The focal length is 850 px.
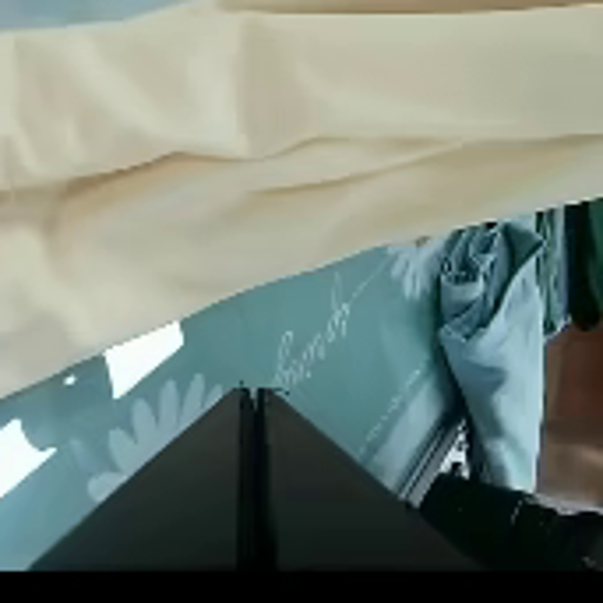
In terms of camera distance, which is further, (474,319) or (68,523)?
(474,319)

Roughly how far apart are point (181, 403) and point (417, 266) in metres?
0.28

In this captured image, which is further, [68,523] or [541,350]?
[541,350]

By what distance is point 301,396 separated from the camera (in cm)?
51.6

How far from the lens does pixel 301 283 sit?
0.50m

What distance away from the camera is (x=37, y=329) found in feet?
1.07

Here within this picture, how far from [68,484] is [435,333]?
15.66 inches

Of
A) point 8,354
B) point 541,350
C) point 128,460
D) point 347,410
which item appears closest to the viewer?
point 8,354

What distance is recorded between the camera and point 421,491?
2.186 feet

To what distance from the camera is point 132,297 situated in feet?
1.20

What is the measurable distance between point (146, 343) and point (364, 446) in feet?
0.83

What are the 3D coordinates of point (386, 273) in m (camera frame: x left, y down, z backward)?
(-0.060, -0.020, -0.601)

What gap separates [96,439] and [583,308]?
654 millimetres

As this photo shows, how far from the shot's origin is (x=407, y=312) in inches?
25.16

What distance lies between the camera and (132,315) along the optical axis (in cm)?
36.8

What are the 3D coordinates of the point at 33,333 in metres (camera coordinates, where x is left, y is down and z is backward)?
(0.104, 0.012, -0.325)

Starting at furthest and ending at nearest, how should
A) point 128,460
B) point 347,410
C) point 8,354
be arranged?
point 347,410
point 128,460
point 8,354

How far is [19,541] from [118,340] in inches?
3.58

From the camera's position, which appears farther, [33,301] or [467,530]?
[467,530]

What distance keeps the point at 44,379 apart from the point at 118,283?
5.0 centimetres

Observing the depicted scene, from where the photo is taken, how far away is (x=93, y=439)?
14.42 inches

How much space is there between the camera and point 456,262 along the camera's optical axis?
69.5 cm

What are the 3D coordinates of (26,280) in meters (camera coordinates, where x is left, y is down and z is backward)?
(0.104, -0.008, -0.318)
